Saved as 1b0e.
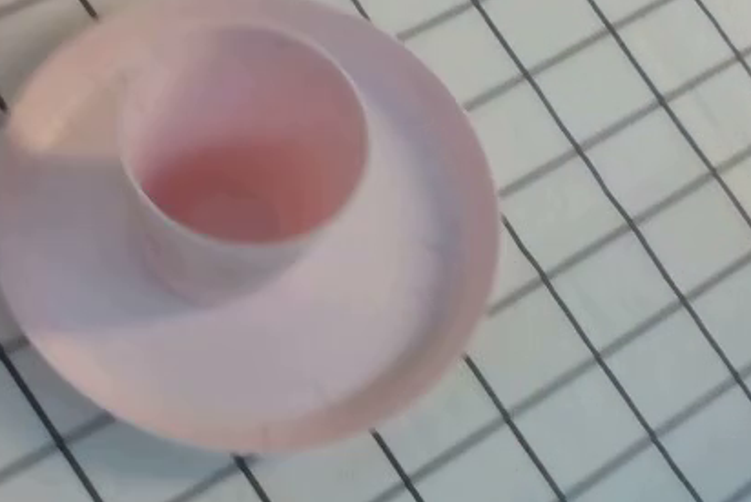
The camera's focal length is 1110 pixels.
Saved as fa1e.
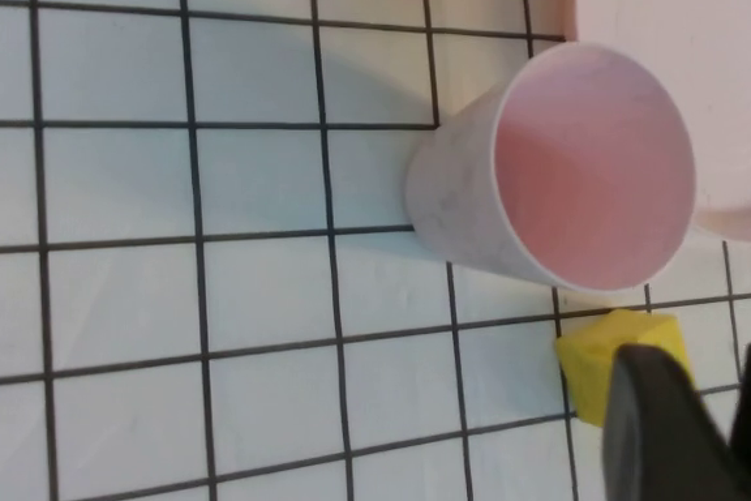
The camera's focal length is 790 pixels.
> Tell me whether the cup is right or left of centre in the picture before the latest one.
left
